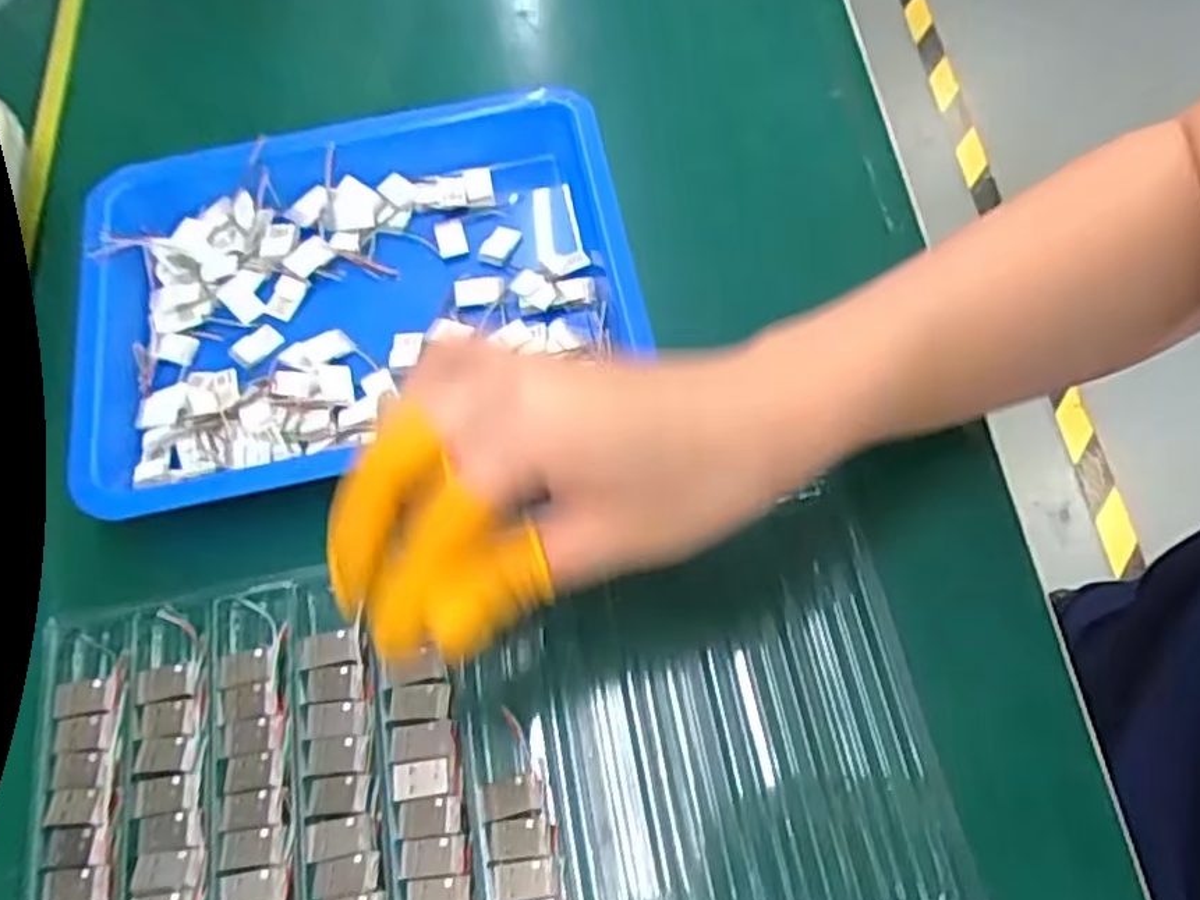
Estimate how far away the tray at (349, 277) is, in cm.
35.4
